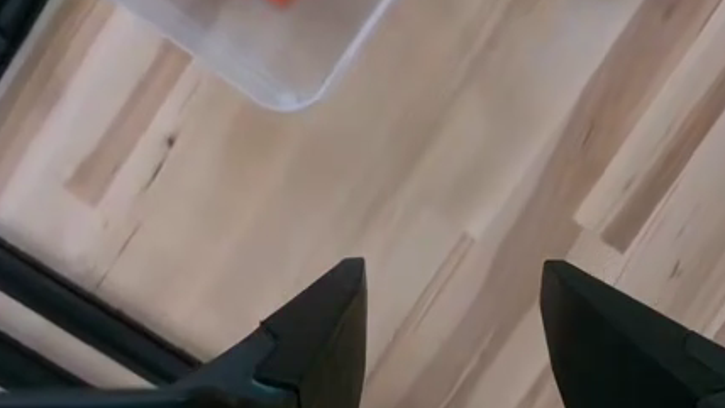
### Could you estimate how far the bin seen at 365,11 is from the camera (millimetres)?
About 351 millimetres

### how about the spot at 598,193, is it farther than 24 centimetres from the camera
Yes

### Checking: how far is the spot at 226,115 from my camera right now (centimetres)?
About 36.5 centimetres

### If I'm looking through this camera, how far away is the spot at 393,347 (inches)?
About 14.8 inches

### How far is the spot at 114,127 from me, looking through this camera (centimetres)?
About 37.0 centimetres

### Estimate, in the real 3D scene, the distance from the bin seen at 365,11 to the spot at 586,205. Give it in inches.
About 7.7 inches

